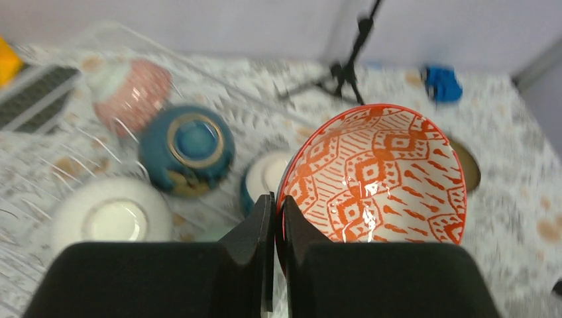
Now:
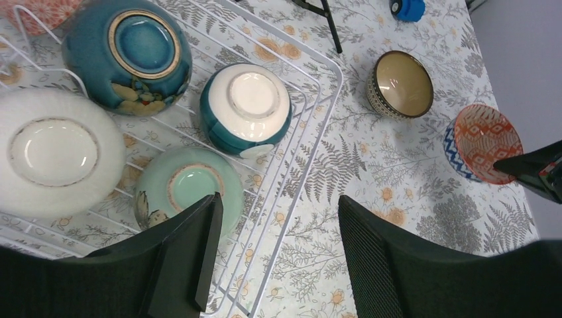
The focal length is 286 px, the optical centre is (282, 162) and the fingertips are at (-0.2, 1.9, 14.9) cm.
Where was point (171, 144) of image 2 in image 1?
[214, 223]
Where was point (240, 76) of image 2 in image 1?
[275, 161]
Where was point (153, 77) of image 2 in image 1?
[199, 165]
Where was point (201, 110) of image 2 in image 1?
[239, 192]
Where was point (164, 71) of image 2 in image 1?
[209, 159]
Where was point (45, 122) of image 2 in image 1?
[111, 203]
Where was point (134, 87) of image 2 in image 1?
[184, 174]
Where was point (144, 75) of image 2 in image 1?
[193, 164]
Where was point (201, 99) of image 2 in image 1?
[241, 182]
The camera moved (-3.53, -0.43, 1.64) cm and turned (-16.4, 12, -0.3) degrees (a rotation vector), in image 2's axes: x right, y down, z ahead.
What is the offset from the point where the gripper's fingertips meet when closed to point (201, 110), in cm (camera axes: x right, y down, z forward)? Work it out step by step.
Match in image 1: (239, 192)
Lens distortion: small
Without the rotation = (239, 192) rotated by (16.4, -12, 0.3) degrees = (174, 108)
Disparity in x = 174 - 201 = -27 px
Pixels from centre = 174 - 282 = -108 px
Depth = (focal length * move right - pixels from centre * move ahead) / disparity = (286 * (-3.53) - (-108) * 1.64) / (-27) = (-1009.58 - (-177.12)) / (-27) = -832.46 / (-27) = 30.8 cm
Right of the camera = (x - centre x) * depth / focal length = (201 - 282) * 30.8 / 286 = -8.7 cm
Down from the camera = (y - centre y) * depth / focal length = (110 - 162) * 30.8 / 286 = -5.6 cm
From the fingertips = (right, down, depth) - fingertips = (-8.7, -5.6, 30.8) - (-0.2, 1.9, 14.9) = (-8.5, -7.5, 15.9) cm
Between the fingers? no
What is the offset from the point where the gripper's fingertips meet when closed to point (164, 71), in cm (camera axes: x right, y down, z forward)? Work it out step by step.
Match in image 1: (209, 159)
Lens distortion: small
Without the rotation = (209, 159) rotated by (16.4, -12, 0.3) degrees = (135, 70)
Disparity in x = 135 - 164 = -29 px
Pixels from centre = 135 - 282 = -147 px
Depth = (focal length * move right - pixels from centre * move ahead) / disparity = (286 * (-3.53) - (-147) * 1.64) / (-29) = (-1009.58 - (-241.08)) / (-29) = -768.5 / (-29) = 26.5 cm
Right of the camera = (x - centre x) * depth / focal length = (164 - 282) * 26.5 / 286 = -10.9 cm
Down from the camera = (y - centre y) * depth / focal length = (71 - 162) * 26.5 / 286 = -8.4 cm
From the fingertips = (right, down, depth) - fingertips = (-10.9, -8.4, 26.5) - (-0.2, 1.9, 14.9) = (-10.7, -10.3, 11.6) cm
Between the fingers? no
